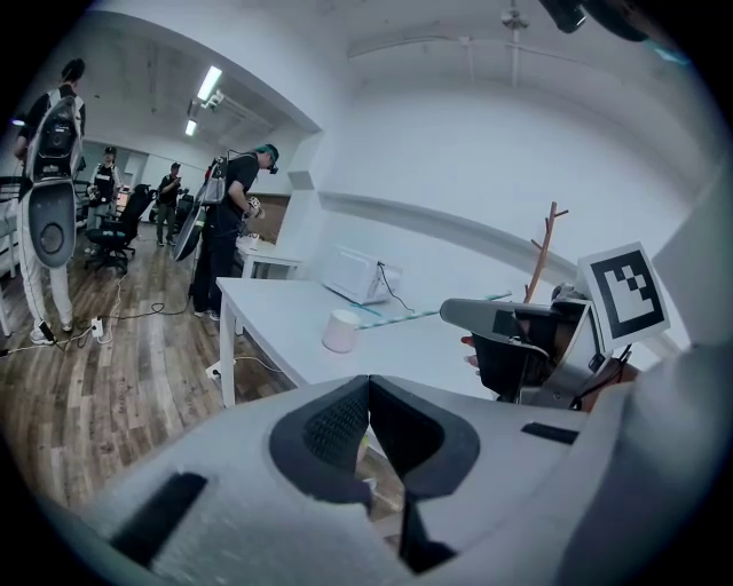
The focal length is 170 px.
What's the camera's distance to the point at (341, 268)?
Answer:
35.6 inches
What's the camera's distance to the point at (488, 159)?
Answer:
35.7 inches
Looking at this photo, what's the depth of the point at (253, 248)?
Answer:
50.1 inches
